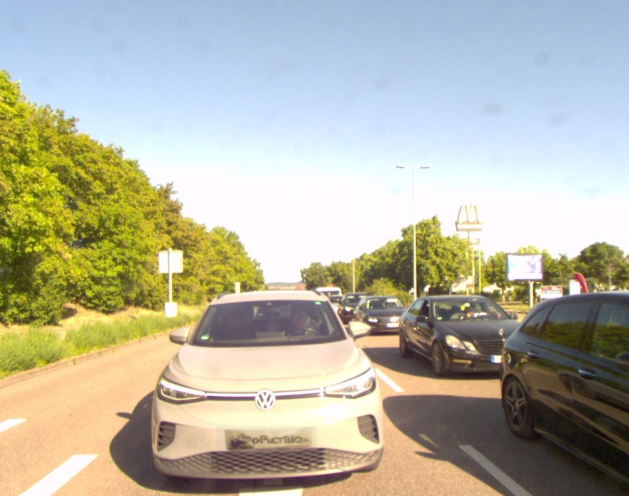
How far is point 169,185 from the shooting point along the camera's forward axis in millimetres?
45774

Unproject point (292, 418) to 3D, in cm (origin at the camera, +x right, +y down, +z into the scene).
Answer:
(-17, 122, 350)

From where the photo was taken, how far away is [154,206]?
39.5 m

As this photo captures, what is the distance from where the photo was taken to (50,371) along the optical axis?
1095cm

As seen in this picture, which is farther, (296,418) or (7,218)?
(7,218)

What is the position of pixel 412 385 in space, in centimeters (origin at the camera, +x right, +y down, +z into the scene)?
(171, 246, 890)

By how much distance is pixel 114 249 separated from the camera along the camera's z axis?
27.8 m

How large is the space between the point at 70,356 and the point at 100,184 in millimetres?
17673

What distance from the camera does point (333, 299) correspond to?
114ft

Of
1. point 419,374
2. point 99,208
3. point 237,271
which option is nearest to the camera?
point 419,374

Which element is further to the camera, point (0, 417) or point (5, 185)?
point (5, 185)

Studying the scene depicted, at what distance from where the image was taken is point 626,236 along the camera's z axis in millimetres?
40646

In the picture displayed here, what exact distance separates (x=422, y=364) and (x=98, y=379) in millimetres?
7205

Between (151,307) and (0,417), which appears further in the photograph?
(151,307)

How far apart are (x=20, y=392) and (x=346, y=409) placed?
26.5ft

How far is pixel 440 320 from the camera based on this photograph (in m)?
11.9

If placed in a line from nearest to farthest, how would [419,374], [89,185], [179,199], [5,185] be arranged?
[419,374] < [5,185] < [89,185] < [179,199]

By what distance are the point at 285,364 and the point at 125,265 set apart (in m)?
26.8

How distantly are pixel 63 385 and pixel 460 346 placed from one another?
7858mm

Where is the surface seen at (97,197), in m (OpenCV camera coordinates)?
(-12.44, -2.80, 28.46)

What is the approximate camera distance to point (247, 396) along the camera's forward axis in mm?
3638

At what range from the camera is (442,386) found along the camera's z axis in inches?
350

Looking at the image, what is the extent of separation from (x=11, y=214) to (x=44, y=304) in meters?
5.62
